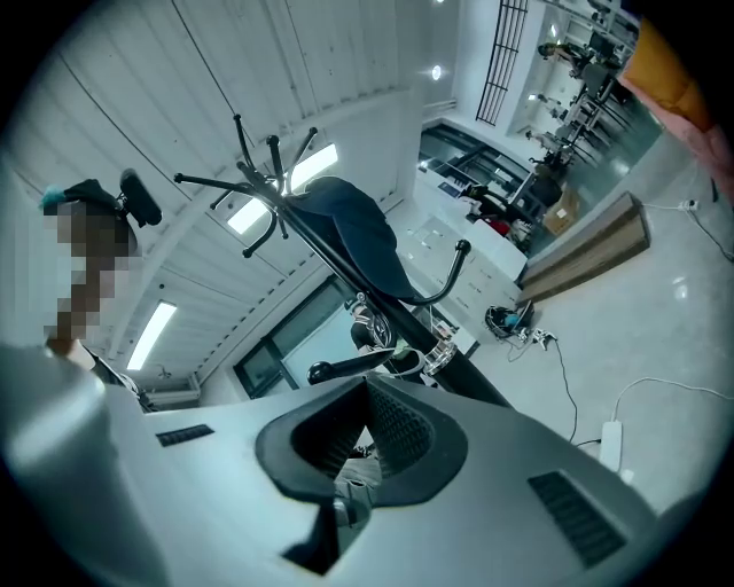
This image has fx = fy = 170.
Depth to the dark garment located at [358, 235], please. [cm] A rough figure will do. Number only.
21
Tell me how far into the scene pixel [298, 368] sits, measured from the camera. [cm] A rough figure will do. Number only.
299
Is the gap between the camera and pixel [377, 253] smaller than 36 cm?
yep
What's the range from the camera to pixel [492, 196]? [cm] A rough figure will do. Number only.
270
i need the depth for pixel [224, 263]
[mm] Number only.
1822
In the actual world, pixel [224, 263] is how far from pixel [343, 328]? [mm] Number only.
2178
